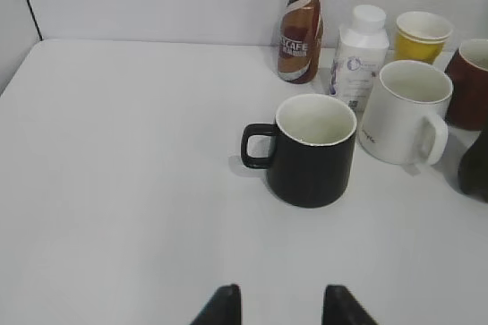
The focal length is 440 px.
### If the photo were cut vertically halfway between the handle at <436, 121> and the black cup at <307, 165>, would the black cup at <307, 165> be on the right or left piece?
Left.

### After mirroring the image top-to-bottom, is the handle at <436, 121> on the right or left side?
Right.

